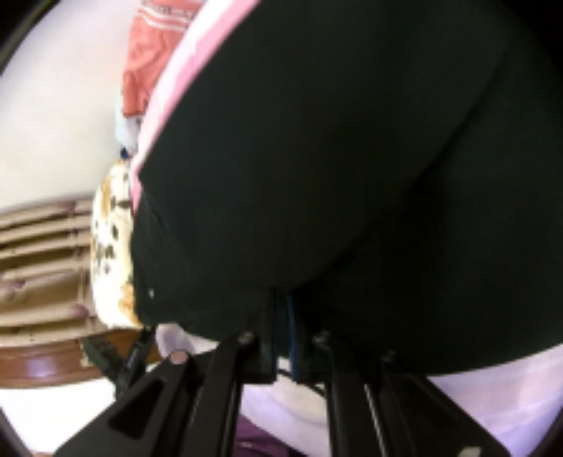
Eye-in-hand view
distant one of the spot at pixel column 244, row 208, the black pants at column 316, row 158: spot at pixel column 244, row 208
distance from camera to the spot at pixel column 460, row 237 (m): 0.069
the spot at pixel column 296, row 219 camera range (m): 0.115
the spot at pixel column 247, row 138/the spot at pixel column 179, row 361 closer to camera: spot at pixel column 179, row 361
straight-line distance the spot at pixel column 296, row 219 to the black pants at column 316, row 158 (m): 0.034
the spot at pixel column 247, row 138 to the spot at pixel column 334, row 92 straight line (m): 0.058
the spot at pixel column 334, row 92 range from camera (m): 0.086
